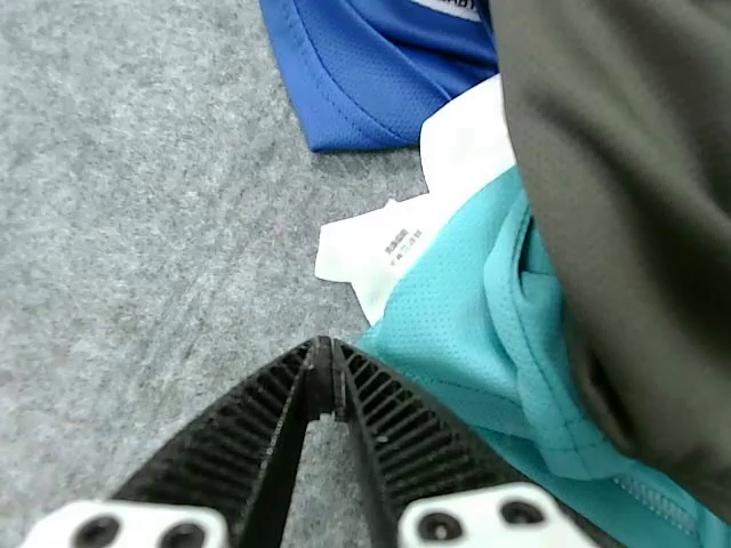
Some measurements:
Could you figure out which of pixel <342, 477> and pixel <130, 48> is farther away? Reply in plain English.
Pixel <130, 48> is more distant.
Does pixel <165, 457> lie beyond 2 in of the camera? (yes/no)
Yes
How far is it from pixel <121, 293> over to pixel <238, 452> (inches)? Reply in plain English.
Somewhere around 3.2 in.
Pixel <165, 457> is how far from pixel <130, 48> (inches)? Reply in plain English.
I'd say 5.4 in.
distance from pixel <133, 485> to pixel <342, 477> (inches)? Reply in plain English.
2.7 in
Report the depth value at pixel <238, 452>. [inches] Reply in plain English.
Depth: 3.5 in.
Which is closer to where the photo was taken from, pixel <471, 459> or pixel <121, 293>? Reply in plain English.
Pixel <471, 459> sits closer.
